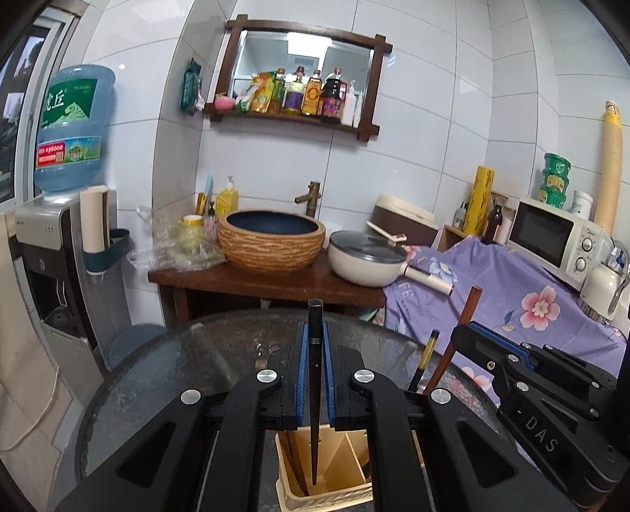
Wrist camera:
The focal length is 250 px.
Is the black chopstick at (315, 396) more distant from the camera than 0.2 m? no
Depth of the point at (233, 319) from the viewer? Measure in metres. Roughly 0.553 m from the viewpoint.
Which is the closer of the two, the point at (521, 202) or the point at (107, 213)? The point at (107, 213), I think.
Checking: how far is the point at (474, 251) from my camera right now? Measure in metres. Roughly 0.940 m.
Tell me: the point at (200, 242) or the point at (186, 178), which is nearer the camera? It looks like the point at (200, 242) is nearer.
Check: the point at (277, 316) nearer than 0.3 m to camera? no
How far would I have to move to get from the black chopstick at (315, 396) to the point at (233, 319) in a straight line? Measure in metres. About 0.480 m apart.
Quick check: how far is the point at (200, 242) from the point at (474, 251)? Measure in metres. 1.106 m
